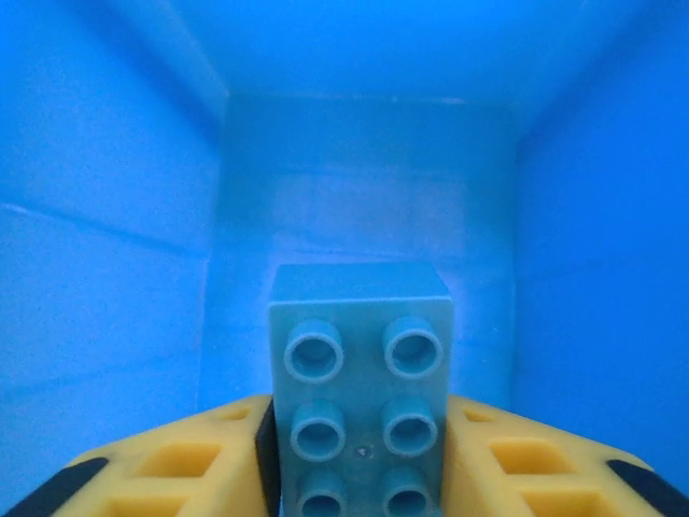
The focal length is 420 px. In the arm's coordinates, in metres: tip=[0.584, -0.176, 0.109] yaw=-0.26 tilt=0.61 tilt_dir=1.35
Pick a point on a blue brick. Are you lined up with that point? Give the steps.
Blue brick: pixel (361, 355)
Where the gripper would land if it went straight down: (355, 418)
Error right in the image ≈ 0.001 m
Error up in the image ≈ 0.015 m
Image right, in the arm's axes = (cos(yaw), sin(yaw)) = (cos(-0.26), sin(-0.26)) = (0.966, -0.257)
Image up, in the arm's axes = (-sin(yaw), cos(yaw)) = (0.257, 0.966)
Move = error right × image right + error up × image up = 0.001 × (0.966, -0.257) + 0.015 × (0.257, 0.966) = (0.005, 0.014) m
New position = tip + move = (0.584, -0.176) + (0.005, 0.014) = (0.589, -0.162) m
Distance to move = √(0.005² + 0.014²) = 0.015 m
Lined up (within 0.02 m)? 0.015 < 0.02, so yes
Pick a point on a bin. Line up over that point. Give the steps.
Bin: pixel (108, 215)
Where the gripper would land if it went straight down: (355, 418)
Error right in the image ≈ -0.065 m
Error up in the image ≈ 0.049 m
Image right, in the arm's axes = (cos(yaw), sin(yaw)) = (cos(-0.26), sin(-0.26)) = (0.966, -0.257)
Image up, in the arm's axes = (-sin(yaw), cos(yaw)) = (0.257, 0.966)
Move = error right × image right + error up × image up = -0.065 × (0.966, -0.257) + 0.049 × (0.257, 0.966) = (-0.050, 0.064) m
New position = tip + move = (0.584, -0.176) + (-0.050, 0.064) = (0.534, -0.112) m
Distance to move = √((-0.050)² + 0.064²) = 0.081 m
Lined up to begin with (within 0.02 m)? 0.081 ≥ 0.02, so no
